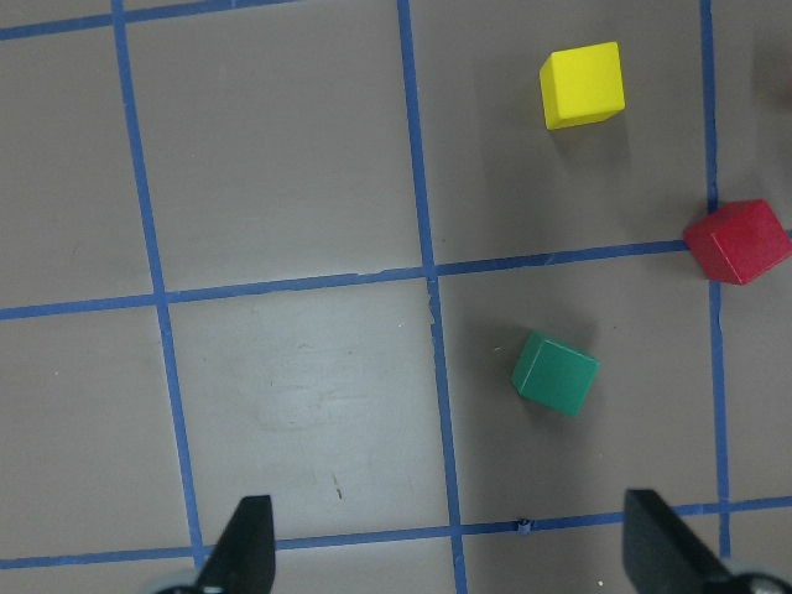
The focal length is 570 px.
- Across, is the green cube bigger than 1 inch?
- Yes.
- What's the range from the camera to the green cube?
- Approx. 17.8 inches.
- What is the true 3D distance from the red block at (740, 240) to the green cube at (553, 374)?
- Approx. 6.9 inches.
